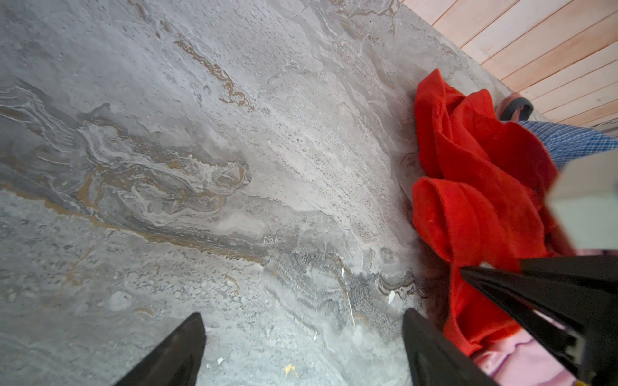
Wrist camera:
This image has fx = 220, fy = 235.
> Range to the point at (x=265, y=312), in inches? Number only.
6.2
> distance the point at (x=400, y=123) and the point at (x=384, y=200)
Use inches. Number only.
3.9
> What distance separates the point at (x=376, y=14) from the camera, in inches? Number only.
10.9
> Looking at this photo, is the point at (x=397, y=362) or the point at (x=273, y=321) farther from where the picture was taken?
point at (x=397, y=362)
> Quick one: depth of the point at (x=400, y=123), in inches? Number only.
10.3
